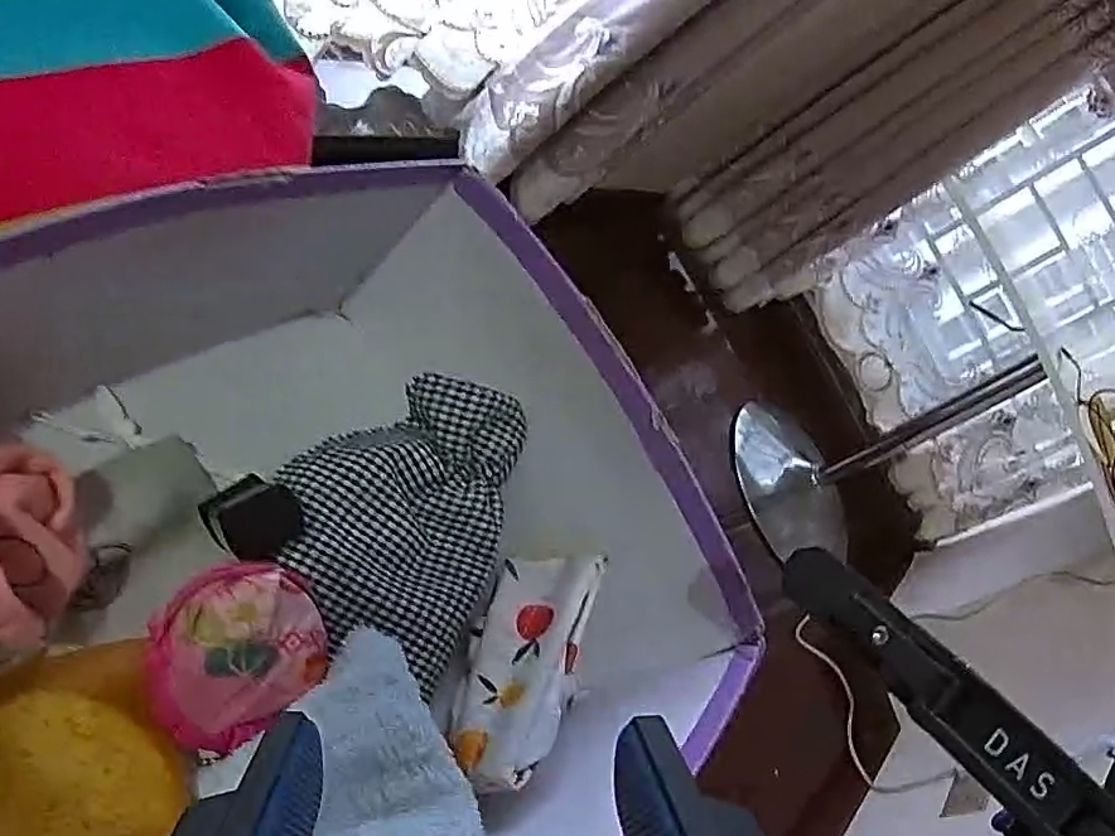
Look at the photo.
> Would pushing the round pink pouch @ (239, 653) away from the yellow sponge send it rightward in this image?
yes
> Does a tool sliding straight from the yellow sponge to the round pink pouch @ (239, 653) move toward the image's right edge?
yes
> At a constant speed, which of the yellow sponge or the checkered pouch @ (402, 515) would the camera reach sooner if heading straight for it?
the yellow sponge
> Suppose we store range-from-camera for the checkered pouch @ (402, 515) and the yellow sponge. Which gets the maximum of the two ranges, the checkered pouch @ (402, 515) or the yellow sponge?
the checkered pouch
